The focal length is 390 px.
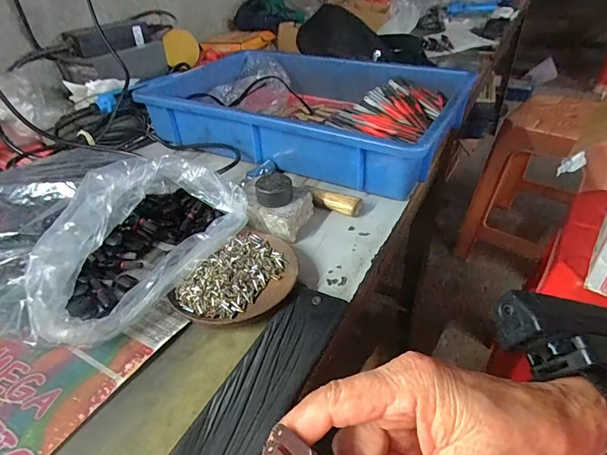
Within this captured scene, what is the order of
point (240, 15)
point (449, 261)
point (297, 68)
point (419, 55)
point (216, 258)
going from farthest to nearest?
point (449, 261) > point (240, 15) > point (419, 55) > point (297, 68) > point (216, 258)

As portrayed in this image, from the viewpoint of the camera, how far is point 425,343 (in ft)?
4.009

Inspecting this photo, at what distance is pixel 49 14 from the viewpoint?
635mm

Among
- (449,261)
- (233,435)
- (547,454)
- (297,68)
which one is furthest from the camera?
(449,261)

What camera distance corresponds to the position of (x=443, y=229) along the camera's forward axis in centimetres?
158.2

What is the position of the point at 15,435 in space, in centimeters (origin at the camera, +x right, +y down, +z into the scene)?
(-18.7, 13.6, 25.7)

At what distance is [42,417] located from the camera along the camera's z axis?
0.874ft

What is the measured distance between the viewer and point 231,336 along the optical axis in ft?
1.024

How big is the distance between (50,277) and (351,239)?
0.269 metres

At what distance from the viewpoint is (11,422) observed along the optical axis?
265mm

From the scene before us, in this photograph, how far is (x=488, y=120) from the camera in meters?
2.075

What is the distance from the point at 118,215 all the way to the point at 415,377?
32.7 cm

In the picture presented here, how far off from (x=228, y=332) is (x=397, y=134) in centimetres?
30.3

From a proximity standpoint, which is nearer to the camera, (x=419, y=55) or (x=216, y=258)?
(x=216, y=258)

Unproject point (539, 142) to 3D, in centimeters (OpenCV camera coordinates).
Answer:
(63.8, -23.0, 106.8)

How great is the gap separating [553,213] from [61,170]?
1.543 meters

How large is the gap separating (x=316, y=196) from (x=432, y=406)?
1.005 feet

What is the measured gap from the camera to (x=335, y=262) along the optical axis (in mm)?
381

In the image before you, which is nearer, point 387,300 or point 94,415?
point 94,415

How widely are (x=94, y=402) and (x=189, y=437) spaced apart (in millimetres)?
80

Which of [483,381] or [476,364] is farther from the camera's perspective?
[476,364]

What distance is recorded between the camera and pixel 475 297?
1.219 m

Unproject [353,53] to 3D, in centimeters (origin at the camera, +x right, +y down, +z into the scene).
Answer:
(11.7, -40.4, 92.0)
